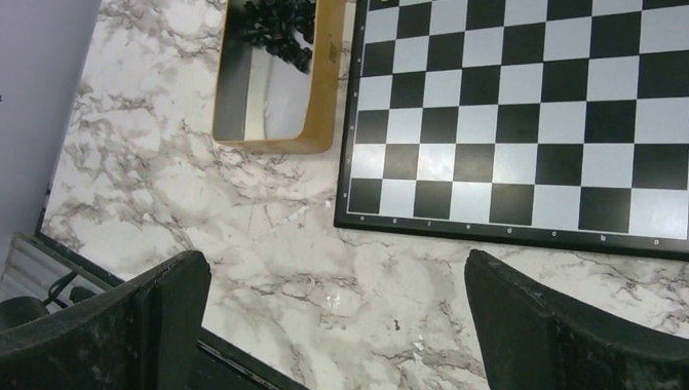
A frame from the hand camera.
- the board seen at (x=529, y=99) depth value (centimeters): 34
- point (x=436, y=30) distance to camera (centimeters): 39
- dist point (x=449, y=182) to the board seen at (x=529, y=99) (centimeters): 9
